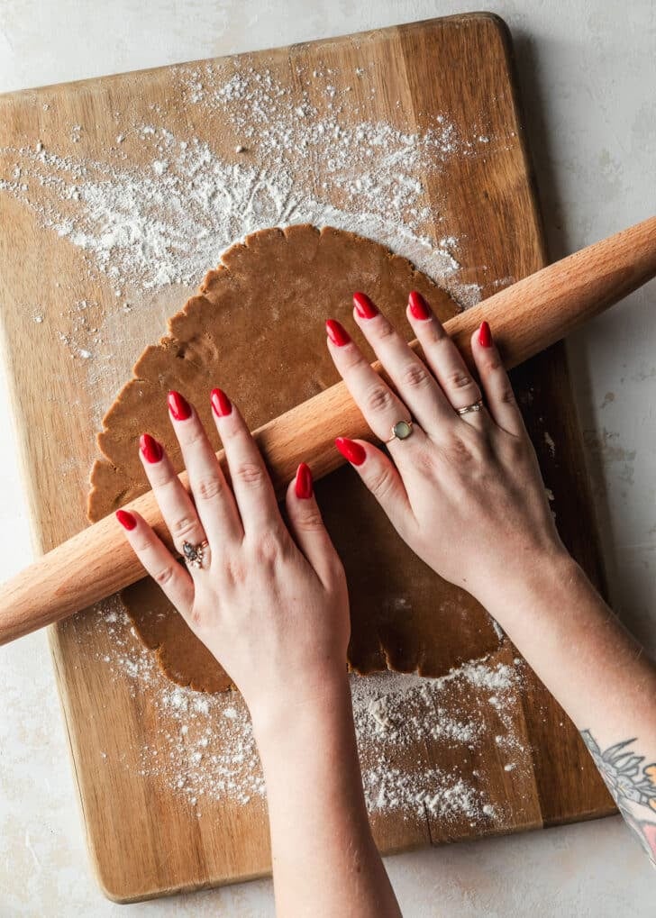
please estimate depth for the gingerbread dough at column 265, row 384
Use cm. 68.7
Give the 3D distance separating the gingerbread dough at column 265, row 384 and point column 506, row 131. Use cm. 20.2
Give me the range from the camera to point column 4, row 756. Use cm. 73.1
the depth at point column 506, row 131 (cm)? 69.9
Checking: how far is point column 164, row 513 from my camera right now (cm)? 65.4
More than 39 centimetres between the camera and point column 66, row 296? Yes
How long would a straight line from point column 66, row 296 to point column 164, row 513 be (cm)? 14.3
